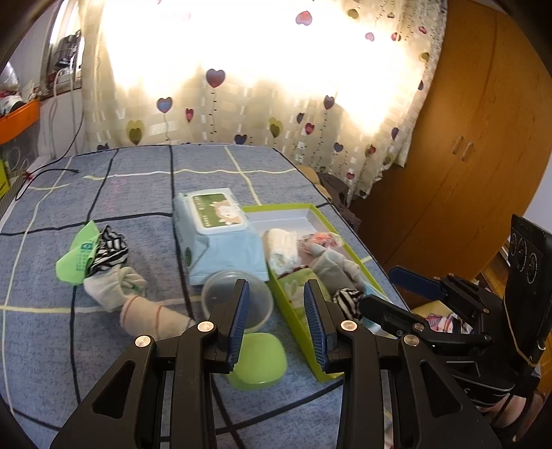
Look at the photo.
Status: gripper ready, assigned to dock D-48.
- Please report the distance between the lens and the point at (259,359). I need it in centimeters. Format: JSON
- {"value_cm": 15.6}
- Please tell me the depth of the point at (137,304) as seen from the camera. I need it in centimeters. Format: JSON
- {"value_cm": 17.0}
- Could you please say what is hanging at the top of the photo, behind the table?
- A curtain
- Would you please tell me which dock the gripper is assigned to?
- Dock D-48
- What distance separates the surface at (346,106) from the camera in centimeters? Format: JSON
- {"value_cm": 76.0}
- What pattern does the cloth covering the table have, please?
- Checked, with crossing lines
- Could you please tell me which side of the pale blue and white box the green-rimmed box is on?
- The green-rimmed box is to the right of the pale blue and white box.
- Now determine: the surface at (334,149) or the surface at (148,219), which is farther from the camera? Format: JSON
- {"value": "surface at (334,149)"}
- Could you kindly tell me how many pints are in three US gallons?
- There are 24 US pints in three US gallons.
